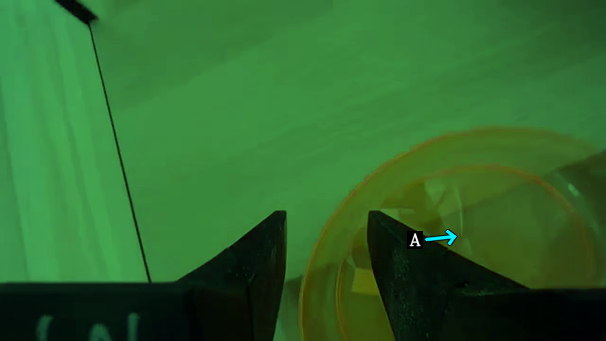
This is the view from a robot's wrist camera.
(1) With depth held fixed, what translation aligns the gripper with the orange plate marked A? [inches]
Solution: 2.2 inches right and 0.7 inches down, then it's aligned.
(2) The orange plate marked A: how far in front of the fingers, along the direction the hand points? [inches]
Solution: The orange plate marked A: 0.8 inches.
